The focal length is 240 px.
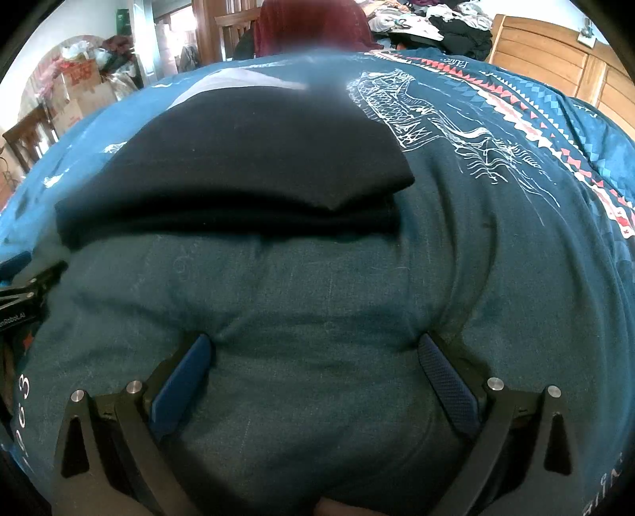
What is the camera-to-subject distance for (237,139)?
13.5cm

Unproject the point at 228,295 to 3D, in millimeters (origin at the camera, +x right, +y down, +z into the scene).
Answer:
(-36, 12, 95)

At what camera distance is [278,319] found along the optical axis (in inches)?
3.56

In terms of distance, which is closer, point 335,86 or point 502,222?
point 502,222

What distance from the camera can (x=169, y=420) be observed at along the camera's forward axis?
0.058 meters

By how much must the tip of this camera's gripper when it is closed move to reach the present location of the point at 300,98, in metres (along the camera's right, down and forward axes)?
(-0.016, -0.191, 0.059)

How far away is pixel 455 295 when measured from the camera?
0.091 m

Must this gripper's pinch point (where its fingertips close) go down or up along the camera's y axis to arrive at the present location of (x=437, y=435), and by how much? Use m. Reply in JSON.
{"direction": "down", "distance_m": 0.024}

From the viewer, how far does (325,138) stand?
0.443 ft

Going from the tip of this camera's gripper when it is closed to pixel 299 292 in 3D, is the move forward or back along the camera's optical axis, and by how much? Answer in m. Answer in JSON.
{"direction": "back", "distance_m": 0.033}

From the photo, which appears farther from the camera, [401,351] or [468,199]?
[468,199]

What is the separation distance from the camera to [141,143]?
0.144 meters

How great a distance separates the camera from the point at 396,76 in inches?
11.00

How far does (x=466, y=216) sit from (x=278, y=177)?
9.8cm

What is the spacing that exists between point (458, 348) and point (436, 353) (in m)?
0.013

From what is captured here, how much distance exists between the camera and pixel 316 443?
0.216 feet

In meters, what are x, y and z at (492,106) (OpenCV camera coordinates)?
(0.294, -0.266, 0.261)

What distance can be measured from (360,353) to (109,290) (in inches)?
4.85

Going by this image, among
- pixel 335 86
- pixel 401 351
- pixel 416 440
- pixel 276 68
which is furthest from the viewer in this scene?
pixel 276 68

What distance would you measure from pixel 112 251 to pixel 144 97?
28.45 inches

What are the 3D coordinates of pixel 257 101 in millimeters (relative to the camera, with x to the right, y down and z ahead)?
(-52, -144, 176)

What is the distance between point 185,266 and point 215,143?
8.2 cm

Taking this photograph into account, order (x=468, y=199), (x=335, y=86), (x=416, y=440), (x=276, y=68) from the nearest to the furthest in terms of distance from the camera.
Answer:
(x=416, y=440) < (x=468, y=199) < (x=335, y=86) < (x=276, y=68)

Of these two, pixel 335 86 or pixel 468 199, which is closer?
pixel 468 199

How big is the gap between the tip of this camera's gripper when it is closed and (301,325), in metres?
0.043

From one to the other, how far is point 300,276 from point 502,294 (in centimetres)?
9.1

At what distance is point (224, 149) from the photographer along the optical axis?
4.92 inches
